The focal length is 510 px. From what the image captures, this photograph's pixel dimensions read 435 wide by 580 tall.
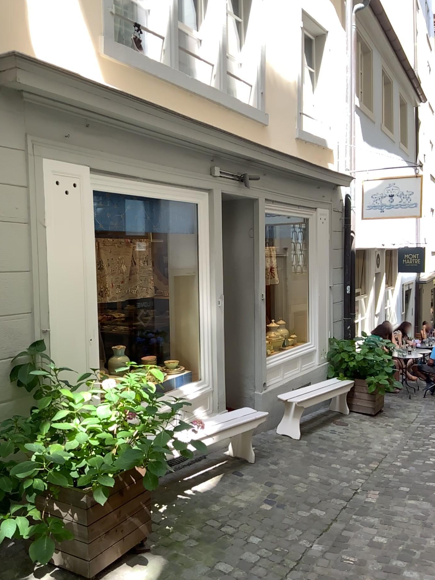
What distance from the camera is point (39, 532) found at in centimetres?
261

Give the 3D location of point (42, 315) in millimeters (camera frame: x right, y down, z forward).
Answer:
(-1157, 166, 3354)

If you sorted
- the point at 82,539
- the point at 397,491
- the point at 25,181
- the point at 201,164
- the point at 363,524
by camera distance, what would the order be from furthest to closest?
the point at 201,164, the point at 397,491, the point at 363,524, the point at 25,181, the point at 82,539

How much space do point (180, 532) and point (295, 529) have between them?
807 millimetres

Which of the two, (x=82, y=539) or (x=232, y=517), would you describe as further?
(x=232, y=517)

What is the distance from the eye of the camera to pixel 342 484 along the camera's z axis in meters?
4.41

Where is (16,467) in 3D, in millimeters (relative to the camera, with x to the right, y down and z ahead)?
(-1069, 942, 2697)

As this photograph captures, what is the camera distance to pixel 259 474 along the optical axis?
4.54 metres

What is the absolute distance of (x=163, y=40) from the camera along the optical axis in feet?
15.0

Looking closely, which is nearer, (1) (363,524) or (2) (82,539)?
(2) (82,539)

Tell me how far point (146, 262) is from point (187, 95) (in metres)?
1.58

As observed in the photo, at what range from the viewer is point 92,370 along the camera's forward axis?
11.6 feet

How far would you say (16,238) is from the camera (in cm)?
317

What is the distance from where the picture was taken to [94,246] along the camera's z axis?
3.86 metres

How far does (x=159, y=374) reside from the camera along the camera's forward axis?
318 cm

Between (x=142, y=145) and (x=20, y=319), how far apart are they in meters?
1.77

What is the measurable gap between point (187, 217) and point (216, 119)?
0.97 m

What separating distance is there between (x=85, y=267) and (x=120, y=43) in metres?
1.75

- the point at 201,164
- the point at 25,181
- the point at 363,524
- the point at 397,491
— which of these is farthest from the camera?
the point at 201,164

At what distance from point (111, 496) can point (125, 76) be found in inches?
119

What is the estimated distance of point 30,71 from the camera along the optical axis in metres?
3.02

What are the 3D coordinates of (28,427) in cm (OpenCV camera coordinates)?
(-108, 78, 291)

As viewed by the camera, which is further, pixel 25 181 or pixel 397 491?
pixel 397 491
